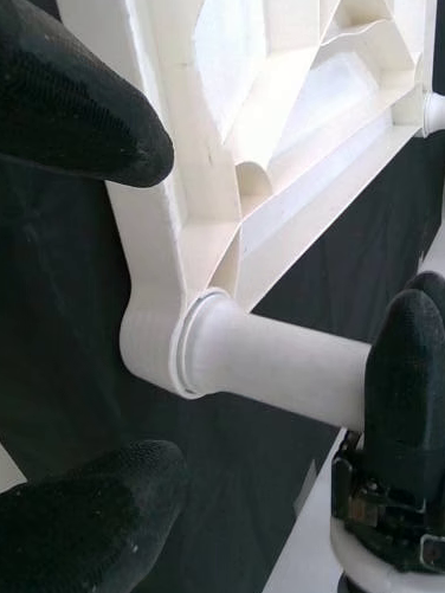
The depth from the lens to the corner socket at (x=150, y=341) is 9.3 inches.
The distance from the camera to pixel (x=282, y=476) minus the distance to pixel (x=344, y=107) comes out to 3.0 inches.
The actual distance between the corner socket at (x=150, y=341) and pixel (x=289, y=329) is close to 2.7 inches.
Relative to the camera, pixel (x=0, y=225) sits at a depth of 7.5 inches.
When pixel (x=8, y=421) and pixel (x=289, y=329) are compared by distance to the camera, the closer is pixel (x=289, y=329).
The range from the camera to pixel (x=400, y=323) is 6.4 inches.
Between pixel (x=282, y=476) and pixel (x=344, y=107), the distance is 14.2 inches.
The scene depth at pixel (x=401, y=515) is 7.1 inches.
